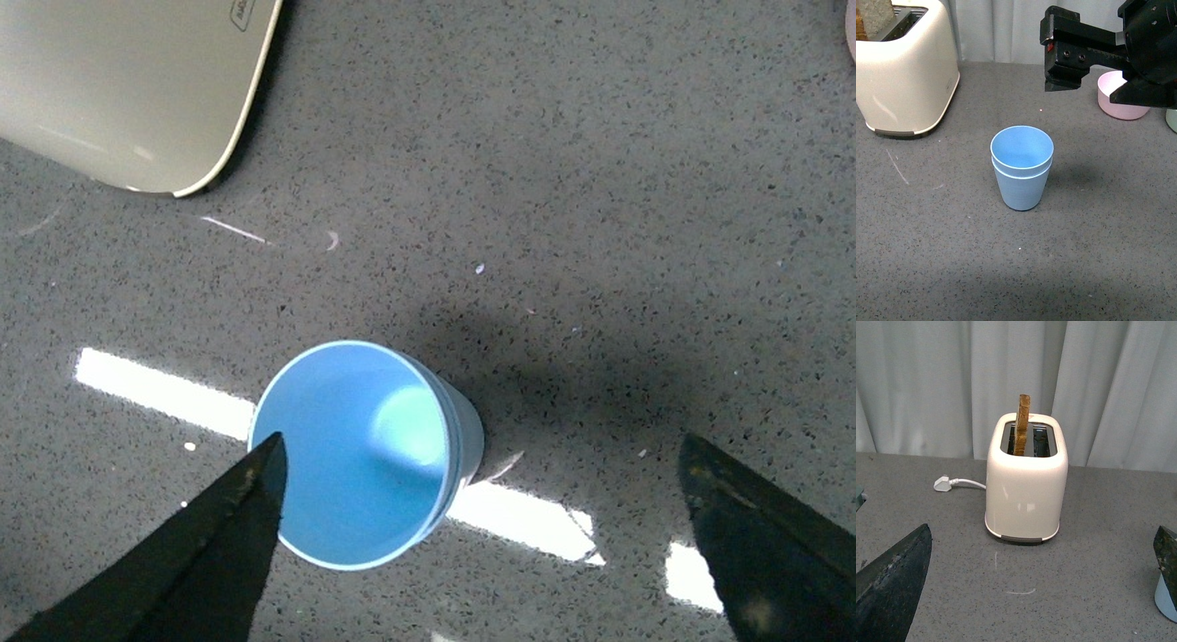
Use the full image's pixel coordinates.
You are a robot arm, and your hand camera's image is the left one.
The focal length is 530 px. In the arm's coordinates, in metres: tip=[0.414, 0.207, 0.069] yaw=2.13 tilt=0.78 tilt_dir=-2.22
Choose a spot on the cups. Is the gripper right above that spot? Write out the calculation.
Cups: pixel (355, 456)
Spot straight below the gripper: (558, 438)
Gap right in the picture ~ -0.089 m
Gap up in the picture ~ -0.009 m
Picture right, in the arm's axes = (cos(yaw), sin(yaw)) = (cos(2.13), sin(2.13)) = (-0.531, 0.848)
Picture up, in the arm's axes = (-sin(yaw), cos(yaw)) = (-0.848, -0.531)
Move = gap right * picture right + gap up * picture up = -0.089 * (-0.531, 0.848) + (-0.009) * (-0.848, -0.531) = (0.055, -0.071) m
Goal = tip + move = (0.414, 0.207) + (0.055, -0.071) = (0.469, 0.136) m
Distance to move = sqrt(0.055**2 + (-0.071)**2) = 0.090 m
Lined up (within 0.02 m)? 0.090 >= 0.02, so no
